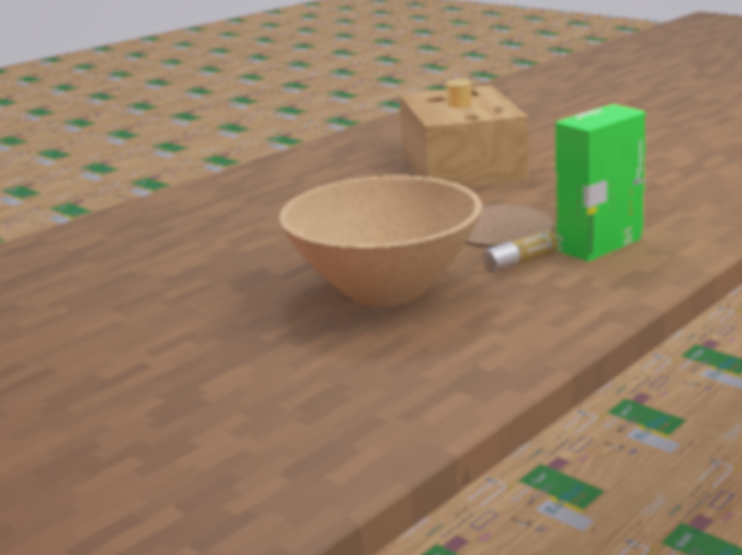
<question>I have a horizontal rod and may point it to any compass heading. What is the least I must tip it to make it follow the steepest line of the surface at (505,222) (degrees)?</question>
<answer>0</answer>
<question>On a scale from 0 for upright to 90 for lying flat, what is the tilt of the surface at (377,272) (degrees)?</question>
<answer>32</answer>
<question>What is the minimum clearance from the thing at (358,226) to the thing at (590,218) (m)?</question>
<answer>0.08</answer>
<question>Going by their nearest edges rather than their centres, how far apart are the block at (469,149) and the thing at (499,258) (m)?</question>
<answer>0.19</answer>
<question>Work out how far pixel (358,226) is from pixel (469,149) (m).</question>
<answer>0.23</answer>
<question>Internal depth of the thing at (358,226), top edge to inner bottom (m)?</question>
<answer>0.07</answer>
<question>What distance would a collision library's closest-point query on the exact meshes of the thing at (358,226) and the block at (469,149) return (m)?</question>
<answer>0.17</answer>
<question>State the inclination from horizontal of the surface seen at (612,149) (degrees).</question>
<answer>90</answer>
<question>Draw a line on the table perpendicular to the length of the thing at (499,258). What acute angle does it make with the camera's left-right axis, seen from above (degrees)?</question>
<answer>59</answer>
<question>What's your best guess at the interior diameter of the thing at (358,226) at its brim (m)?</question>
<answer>0.16</answer>
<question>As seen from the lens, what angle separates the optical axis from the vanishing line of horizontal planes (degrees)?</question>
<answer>24</answer>
